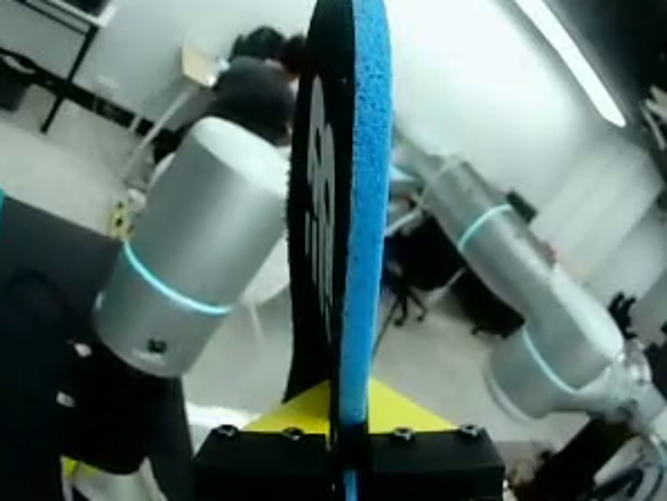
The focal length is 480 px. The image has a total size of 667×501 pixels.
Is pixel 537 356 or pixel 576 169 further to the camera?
pixel 576 169

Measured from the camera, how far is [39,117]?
2465mm

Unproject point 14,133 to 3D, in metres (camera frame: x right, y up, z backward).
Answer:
(-1.821, 0.609, -2.192)

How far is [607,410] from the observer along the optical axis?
0.724m

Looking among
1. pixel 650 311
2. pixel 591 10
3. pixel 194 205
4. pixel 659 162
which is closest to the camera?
pixel 194 205

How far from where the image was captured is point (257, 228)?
1.029 feet

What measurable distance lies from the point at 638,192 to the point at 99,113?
5439 mm

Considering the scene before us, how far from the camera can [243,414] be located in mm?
1873

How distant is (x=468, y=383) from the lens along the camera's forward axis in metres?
3.414

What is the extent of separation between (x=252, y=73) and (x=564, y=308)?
1.848 metres

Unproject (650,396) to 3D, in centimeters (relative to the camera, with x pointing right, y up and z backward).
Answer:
(59.8, -29.7, -73.3)

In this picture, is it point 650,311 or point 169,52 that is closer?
point 169,52

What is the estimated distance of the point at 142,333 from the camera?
32.1 cm

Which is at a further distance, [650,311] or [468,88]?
[650,311]

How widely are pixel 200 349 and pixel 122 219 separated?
2247 mm

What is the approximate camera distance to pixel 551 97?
13.111 feet

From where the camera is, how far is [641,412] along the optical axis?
2.380 ft

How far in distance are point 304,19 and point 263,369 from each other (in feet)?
7.421

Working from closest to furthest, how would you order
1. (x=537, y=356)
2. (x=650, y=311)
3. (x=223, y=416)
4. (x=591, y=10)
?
(x=537, y=356) < (x=223, y=416) < (x=591, y=10) < (x=650, y=311)

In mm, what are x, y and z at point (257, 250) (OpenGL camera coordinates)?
(-53, 0, -325)

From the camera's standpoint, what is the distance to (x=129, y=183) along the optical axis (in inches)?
103.01

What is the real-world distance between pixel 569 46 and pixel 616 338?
3.544 meters

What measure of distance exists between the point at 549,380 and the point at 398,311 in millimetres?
3083
